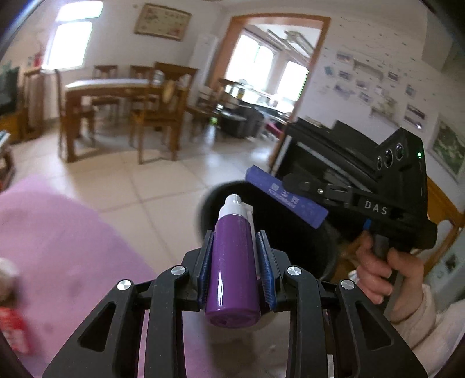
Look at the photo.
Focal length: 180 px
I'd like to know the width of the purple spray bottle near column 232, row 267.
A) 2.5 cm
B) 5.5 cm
A
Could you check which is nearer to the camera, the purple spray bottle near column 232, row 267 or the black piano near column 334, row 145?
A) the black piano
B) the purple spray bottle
B
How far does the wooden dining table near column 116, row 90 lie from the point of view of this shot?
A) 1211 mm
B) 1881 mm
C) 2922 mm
A
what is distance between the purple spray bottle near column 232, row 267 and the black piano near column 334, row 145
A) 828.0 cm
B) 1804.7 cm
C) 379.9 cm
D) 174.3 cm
D
